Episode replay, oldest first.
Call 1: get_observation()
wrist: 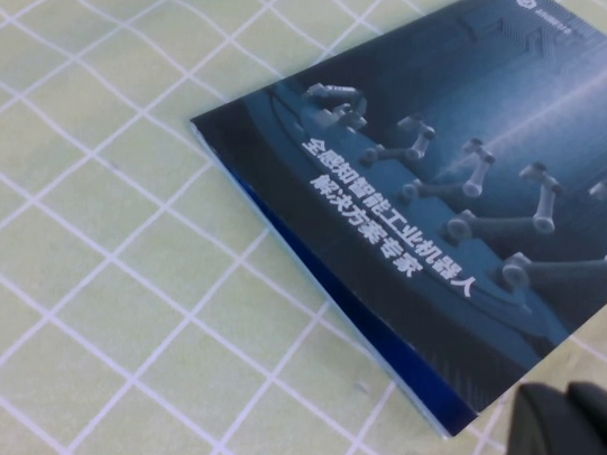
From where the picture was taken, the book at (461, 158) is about 39.6 cm away.
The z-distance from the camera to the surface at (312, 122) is 39.6 cm.
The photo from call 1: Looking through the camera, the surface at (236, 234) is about 35.5 cm away.
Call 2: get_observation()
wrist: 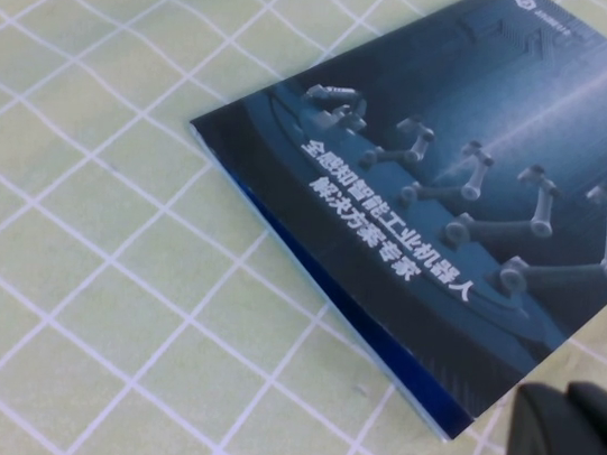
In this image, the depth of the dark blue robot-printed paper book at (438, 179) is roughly 38.5 cm.
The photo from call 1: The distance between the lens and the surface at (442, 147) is 40.0 cm.
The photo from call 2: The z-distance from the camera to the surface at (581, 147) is 41.7 cm.
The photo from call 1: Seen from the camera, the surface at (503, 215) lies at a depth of 37.4 cm.
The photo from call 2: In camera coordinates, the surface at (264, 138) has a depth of 38.5 cm.
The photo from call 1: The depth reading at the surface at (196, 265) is 34.2 cm.
